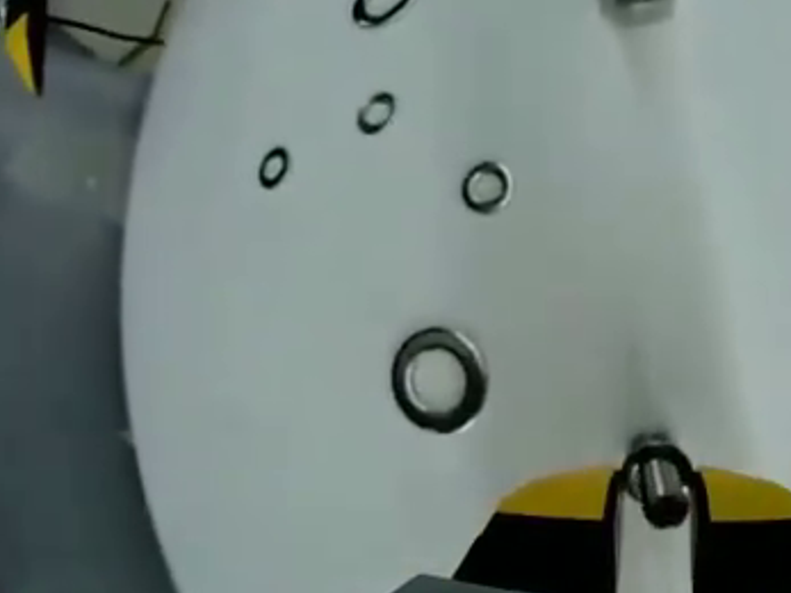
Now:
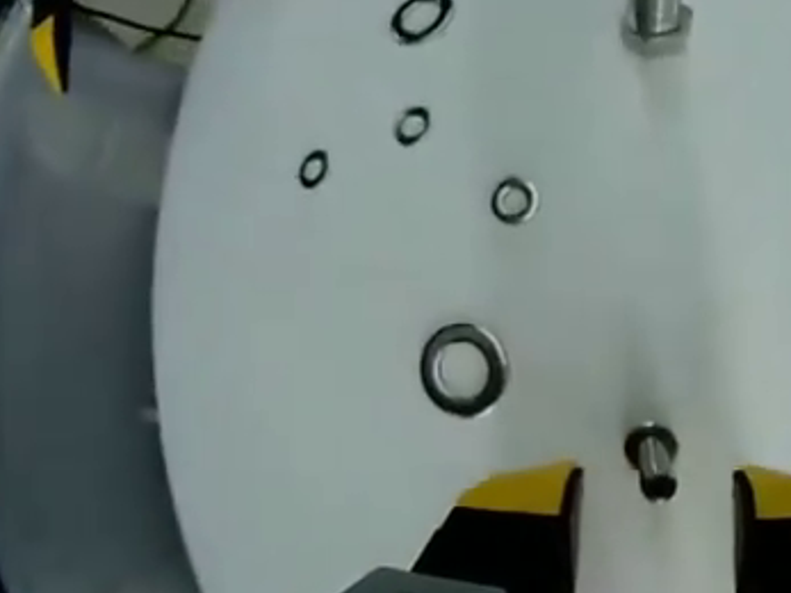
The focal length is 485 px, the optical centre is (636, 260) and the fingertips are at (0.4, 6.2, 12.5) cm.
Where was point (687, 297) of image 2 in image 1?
[683, 286]
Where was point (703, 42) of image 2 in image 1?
[688, 9]
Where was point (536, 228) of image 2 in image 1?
[511, 216]
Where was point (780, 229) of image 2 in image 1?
[782, 207]
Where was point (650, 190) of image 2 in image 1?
[638, 169]
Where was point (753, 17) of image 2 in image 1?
out of view
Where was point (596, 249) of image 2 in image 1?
[579, 237]
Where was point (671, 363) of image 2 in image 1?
[670, 361]
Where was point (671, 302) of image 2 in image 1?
[666, 292]
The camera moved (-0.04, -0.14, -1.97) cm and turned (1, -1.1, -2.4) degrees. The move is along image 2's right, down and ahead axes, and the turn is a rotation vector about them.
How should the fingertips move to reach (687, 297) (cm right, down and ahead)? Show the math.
Match in image 1: (683, 286)
Lens distortion: small
Without the rotation = (683, 286) rotated by (-1, 1.1, 2.4) degrees = (691, 297)
Disparity in x = 691 − 687 = 4 px, too small to triangulate
Depth by eye ≈ 18.1 cm
Right of the camera = (x − centre x) × depth / focal length = (687 − 636) × 18.1 / 485 = 1.9 cm
Down from the camera = (y − centre y) × depth / focal length = (297 − 260) × 18.1 / 485 = 1.4 cm
From the fingertips = (right, down, depth) − fingertips = (1.9, 1.4, 18.1) − (0.4, 6.2, 12.5) = (1.5, -4.8, 5.6) cm
If I closed now, would that point be between the fingertips? no
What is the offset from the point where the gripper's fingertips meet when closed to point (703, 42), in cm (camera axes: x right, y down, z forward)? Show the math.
Match in image 1: (688, 9)
Lens distortion: too large to triangulate
Depth by eye ≈ 20.4 cm
Right of the camera ≈ 3.0 cm
Down from the camera ≈ -10.0 cm
From the fingertips = (right, down, depth) − fingertips = (3.0, -10.0, 20.4) − (0.4, 6.2, 12.5) = (2.6, -16.2, 7.9) cm
If I closed now, would that point be between the fingertips? no
